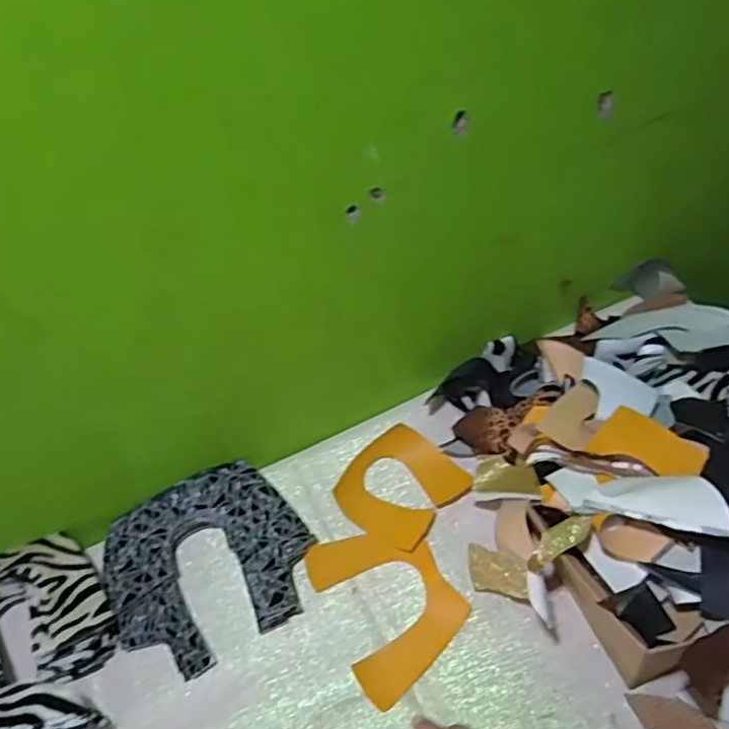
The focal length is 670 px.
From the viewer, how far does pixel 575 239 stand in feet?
2.423

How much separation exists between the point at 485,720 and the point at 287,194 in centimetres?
47.1

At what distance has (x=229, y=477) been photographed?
72.4 centimetres

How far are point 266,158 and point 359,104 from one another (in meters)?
0.082

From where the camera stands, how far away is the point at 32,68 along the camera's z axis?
45.9 centimetres

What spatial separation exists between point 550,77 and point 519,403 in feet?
1.013

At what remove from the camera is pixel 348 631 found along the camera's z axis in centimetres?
61.6

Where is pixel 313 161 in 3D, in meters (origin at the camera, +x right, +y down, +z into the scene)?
(-0.036, -0.153, 0.562)

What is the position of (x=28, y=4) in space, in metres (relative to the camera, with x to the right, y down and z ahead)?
(-0.186, -0.199, 0.440)

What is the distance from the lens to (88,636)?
2.073 ft

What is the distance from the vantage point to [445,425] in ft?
2.467

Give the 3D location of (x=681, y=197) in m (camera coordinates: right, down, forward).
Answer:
(0.391, -0.200, 0.821)

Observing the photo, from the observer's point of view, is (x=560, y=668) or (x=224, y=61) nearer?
(x=224, y=61)

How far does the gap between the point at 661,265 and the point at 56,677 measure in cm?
78.2

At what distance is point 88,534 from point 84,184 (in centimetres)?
39.0

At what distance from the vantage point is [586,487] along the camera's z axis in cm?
53.4

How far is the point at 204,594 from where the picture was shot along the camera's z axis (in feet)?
2.221

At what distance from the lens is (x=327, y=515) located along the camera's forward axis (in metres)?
0.724

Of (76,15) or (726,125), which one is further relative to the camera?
(726,125)

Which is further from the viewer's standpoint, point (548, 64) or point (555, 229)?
point (555, 229)

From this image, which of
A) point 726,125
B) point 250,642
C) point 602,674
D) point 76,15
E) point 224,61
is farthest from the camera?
point 726,125

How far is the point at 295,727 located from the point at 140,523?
0.264 meters

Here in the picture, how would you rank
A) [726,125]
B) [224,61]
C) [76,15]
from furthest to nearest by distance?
[726,125], [224,61], [76,15]
